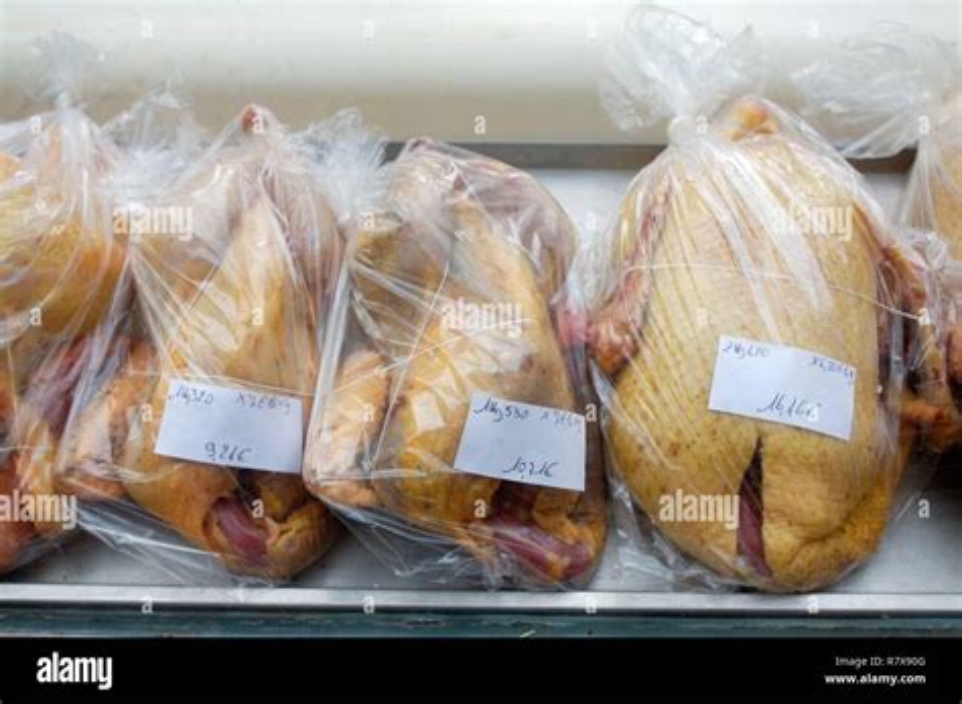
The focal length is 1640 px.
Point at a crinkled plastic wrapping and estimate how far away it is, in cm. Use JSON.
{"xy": [760, 289], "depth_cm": 99.5}
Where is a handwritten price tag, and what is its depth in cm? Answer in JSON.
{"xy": [232, 427], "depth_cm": 99.3}
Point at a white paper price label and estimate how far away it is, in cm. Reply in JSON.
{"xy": [784, 386], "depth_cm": 97.7}
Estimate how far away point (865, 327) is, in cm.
100.5
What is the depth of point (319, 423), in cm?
100.2
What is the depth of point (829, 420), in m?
0.98
